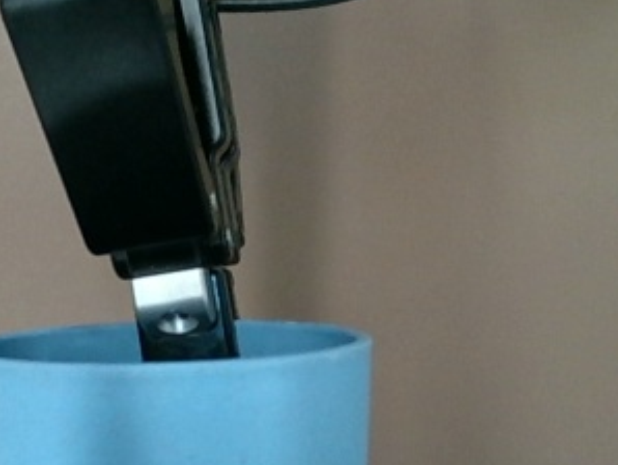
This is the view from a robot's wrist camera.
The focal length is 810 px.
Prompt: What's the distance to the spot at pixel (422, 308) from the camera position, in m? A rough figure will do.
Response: 0.58 m

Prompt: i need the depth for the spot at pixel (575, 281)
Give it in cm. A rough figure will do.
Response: 61 cm

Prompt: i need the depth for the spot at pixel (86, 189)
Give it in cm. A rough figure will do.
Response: 17 cm

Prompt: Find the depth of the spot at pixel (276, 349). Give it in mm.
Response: 197 mm

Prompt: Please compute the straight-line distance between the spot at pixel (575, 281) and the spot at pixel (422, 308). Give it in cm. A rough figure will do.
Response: 12 cm

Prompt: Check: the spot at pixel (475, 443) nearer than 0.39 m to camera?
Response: no

